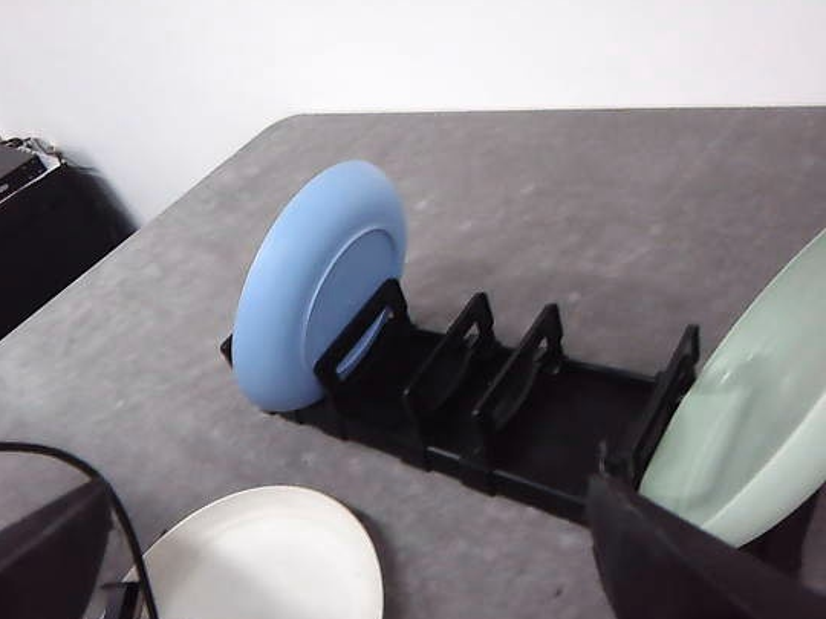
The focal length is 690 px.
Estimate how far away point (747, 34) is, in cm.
63.2
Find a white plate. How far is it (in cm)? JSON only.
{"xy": [269, 572], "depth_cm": 47.0}
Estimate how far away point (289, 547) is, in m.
0.476
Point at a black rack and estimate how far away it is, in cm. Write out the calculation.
Position in the image: (517, 421)
Edges: (343, 331), (661, 432)
Span in pixels = sqrt((661 - 343)^2 + (432 - 331)^2) = 334 px
True span ≈ 22.4 cm
Depth = focal length * true span / span in pixels = 690 * 22.4 / 334 = 46.3 cm
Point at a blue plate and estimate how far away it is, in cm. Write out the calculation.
Position in the image: (331, 248)
Edges: (243, 391), (385, 177)
Span in pixels = sqrt((385 - 243)^2 + (391 - 177)^2) = 257 px
True span ≈ 18.1 cm
Depth = focal length * true span / span in pixels = 690 * 18.1 / 257 = 48.6 cm
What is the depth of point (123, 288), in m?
0.874
